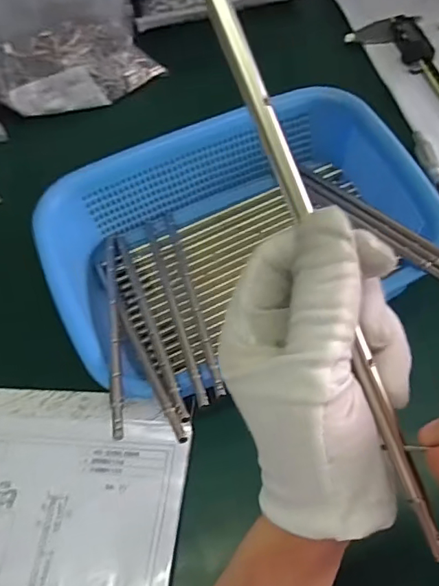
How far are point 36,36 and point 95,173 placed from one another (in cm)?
21.7

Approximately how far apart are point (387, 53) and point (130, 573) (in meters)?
0.550

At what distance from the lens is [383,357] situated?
0.172 meters

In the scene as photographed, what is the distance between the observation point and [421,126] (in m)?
0.504

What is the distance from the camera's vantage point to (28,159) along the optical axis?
21.69 inches

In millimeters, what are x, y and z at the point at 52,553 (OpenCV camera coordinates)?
(-112, 185, 362)

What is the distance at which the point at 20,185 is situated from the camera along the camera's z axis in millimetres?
540

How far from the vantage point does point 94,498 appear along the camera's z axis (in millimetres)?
375

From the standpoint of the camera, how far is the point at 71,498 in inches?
14.90

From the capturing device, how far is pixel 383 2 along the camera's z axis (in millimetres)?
601

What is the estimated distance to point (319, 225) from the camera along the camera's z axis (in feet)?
0.520

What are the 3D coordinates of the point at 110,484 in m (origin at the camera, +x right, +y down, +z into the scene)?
(-0.075, 0.144, 0.378)

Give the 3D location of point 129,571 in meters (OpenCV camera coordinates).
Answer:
(-0.059, 0.195, 0.346)

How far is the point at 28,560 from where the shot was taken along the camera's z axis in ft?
1.183
